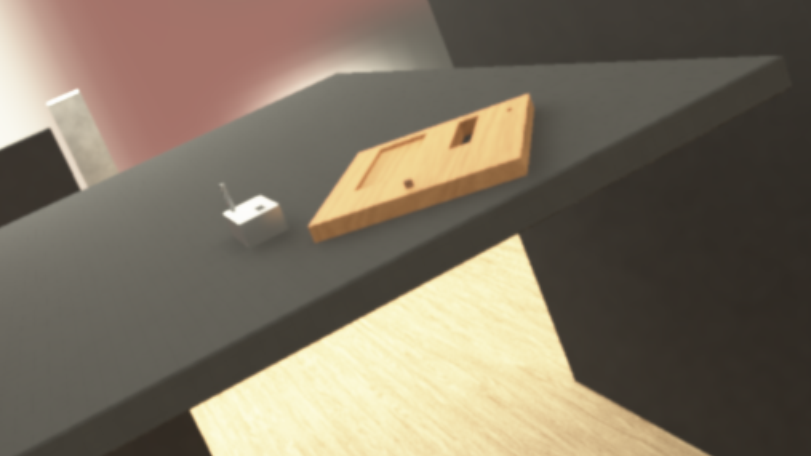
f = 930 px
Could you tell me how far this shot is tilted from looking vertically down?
73 deg.
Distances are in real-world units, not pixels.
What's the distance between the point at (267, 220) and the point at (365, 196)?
110 millimetres.
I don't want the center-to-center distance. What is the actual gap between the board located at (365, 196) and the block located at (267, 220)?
47 millimetres.
